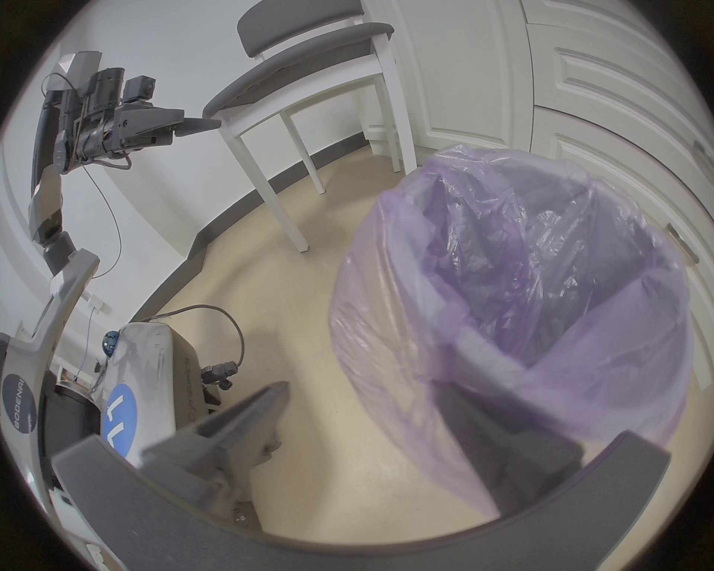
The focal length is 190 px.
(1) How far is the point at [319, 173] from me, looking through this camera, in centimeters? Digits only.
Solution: 97.7
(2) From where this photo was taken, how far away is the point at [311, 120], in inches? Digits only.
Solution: 32.9
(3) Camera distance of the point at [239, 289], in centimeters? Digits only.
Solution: 56.8
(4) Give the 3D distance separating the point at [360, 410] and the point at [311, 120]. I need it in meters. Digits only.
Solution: 1.262
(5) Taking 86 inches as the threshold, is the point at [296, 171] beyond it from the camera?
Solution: No
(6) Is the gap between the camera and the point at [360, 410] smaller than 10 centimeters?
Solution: No
